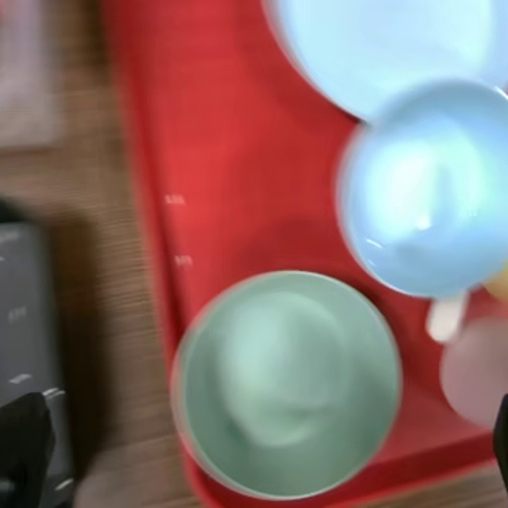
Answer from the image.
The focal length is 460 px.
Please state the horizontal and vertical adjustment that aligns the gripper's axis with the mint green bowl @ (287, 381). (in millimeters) right by 7 millimeters, down by 123 millimeters
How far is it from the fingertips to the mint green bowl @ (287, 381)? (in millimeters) about 194 millimeters
